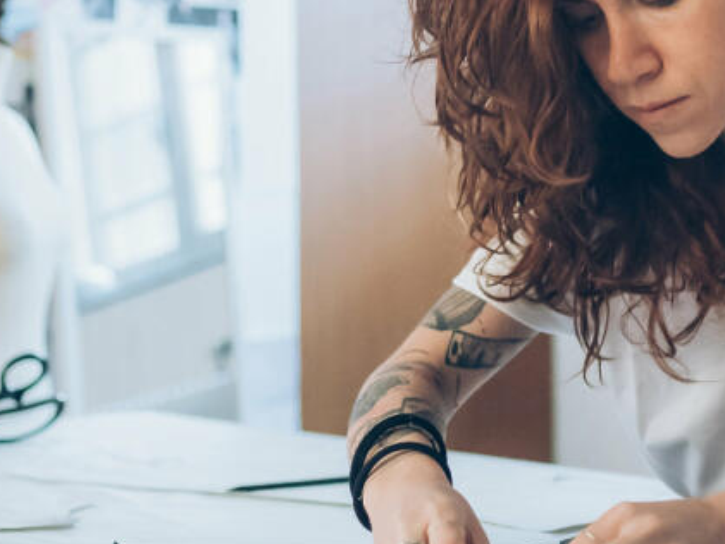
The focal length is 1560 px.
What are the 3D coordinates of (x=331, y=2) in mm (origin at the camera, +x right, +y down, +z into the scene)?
(-63, -569, 3303)

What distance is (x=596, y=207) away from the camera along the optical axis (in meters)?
1.25

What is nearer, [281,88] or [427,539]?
[427,539]

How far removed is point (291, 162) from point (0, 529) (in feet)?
6.60

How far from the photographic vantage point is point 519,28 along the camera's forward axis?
1.16 m

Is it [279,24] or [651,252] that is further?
[279,24]

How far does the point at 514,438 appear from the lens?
3719 millimetres

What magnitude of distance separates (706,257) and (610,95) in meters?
0.15

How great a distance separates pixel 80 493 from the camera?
1416 mm

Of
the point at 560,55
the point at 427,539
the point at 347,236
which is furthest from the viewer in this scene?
the point at 347,236

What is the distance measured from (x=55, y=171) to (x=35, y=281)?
0.96m

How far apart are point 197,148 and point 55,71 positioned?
1.04 feet

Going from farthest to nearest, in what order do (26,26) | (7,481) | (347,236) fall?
(347,236) > (26,26) > (7,481)

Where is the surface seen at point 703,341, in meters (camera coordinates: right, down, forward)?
(0.28, 0.06, 1.26)

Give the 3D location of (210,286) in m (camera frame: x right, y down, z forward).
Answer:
(-0.28, 0.03, 2.98)

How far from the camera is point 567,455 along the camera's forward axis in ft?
12.4

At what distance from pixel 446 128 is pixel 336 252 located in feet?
6.67

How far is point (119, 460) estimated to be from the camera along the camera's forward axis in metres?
1.61

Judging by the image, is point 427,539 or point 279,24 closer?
point 427,539

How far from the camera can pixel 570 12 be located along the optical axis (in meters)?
1.17

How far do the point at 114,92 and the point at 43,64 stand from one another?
137 mm

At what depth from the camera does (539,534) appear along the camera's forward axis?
3.85 feet

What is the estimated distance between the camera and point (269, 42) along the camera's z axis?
3151 millimetres
